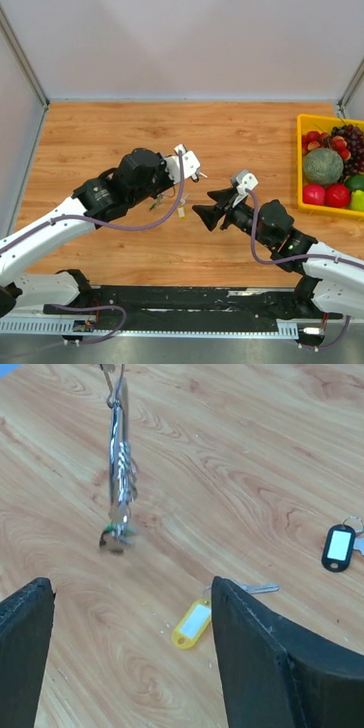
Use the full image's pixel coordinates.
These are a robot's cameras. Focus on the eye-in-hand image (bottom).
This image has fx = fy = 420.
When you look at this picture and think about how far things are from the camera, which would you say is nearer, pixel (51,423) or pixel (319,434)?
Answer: pixel (319,434)
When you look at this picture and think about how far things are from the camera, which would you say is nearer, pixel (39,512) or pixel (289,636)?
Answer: pixel (289,636)
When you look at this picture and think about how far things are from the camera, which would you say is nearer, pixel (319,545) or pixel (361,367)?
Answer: pixel (319,545)
